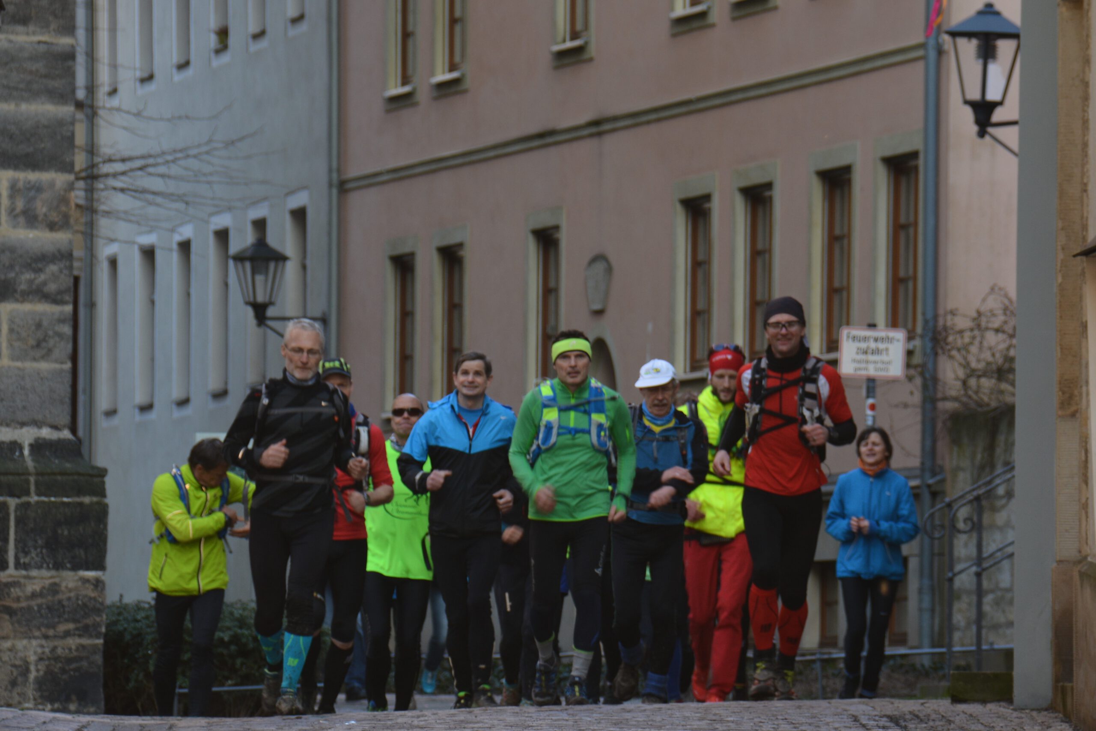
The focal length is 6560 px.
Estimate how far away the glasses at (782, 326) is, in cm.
2830.0
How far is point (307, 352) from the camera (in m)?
28.678
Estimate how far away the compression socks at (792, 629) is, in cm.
2835.0
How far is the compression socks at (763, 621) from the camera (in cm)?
2830.0
